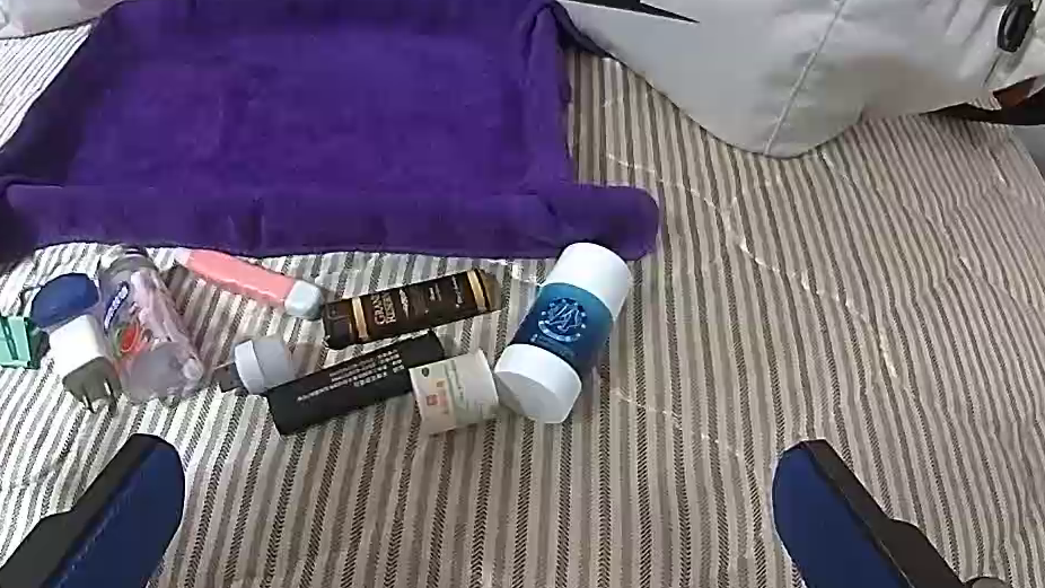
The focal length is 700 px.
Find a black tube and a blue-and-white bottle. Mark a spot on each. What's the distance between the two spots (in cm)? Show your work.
Black tube: at (359, 379), depth ≈ 28.5 cm
Blue-and-white bottle: at (562, 328), depth ≈ 27.5 cm
Difference in the image plane ≈ 8.7 cm
Depth difference = 28.5 − 27.5 = 1.0 cm
Total distance = √(difference in the image plane² + depth difference²) = √(8.7² + 1.0²) = 8.8 cm
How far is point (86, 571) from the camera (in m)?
0.073
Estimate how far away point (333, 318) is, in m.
0.307
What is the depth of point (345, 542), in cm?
24.7
